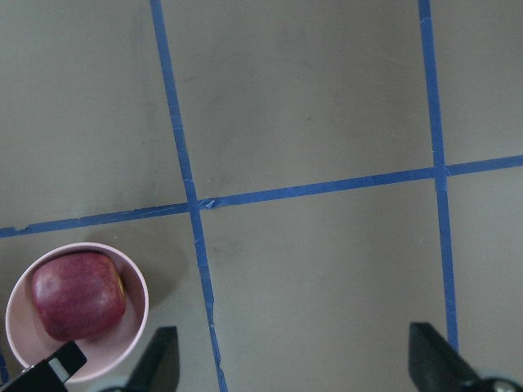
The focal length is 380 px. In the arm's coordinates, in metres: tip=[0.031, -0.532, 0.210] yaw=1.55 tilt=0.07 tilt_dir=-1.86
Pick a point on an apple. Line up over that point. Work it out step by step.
Apple: at (78, 296)
Where the gripper would land: (291, 238)
Offset right in the image ≈ -0.193 m
Offset up in the image ≈ -0.043 m
Image right, in the arm's axes = (cos(yaw), sin(yaw)) = (cos(1.55), sin(1.55)) = (0.021, 1.000)
Image up, in the arm's axes = (-sin(yaw), cos(yaw)) = (-1.000, 0.021)
Move = offset right × image right + offset up × image up = -0.193 × (0.021, 1.000) + (-0.043) × (-1.000, 0.021) = (0.039, -0.194) m
Goal = tip + move = (0.031, -0.532) + (0.039, -0.194) = (0.070, -0.726) m
Length of the move = √(0.039² + (-0.194)²) = 0.198 m
Lined up before the move (within 0.02 m)? 0.198 ≥ 0.02, so no
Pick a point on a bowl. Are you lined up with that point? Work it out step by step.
Bowl: at (106, 350)
Where the gripper would land: (291, 238)
Offset right in the image ≈ -0.176 m
Offset up in the image ≈ -0.101 m
Image right, in the arm's axes = (cos(yaw), sin(yaw)) = (cos(1.55), sin(1.55)) = (0.021, 1.000)
Image up, in the arm's axes = (-sin(yaw), cos(yaw)) = (-1.000, 0.021)
Move = offset right × image right + offset up × image up = -0.176 × (0.021, 1.000) + (-0.101) × (-1.000, 0.021) = (0.097, -0.178) m
Goal = tip + move = (0.031, -0.532) + (0.097, -0.178) = (0.128, -0.710) m
Length of the move = √(0.097² + (-0.178)²) = 0.203 m
Lined up (within 0.02 m)? 0.203 ≥ 0.02, so no
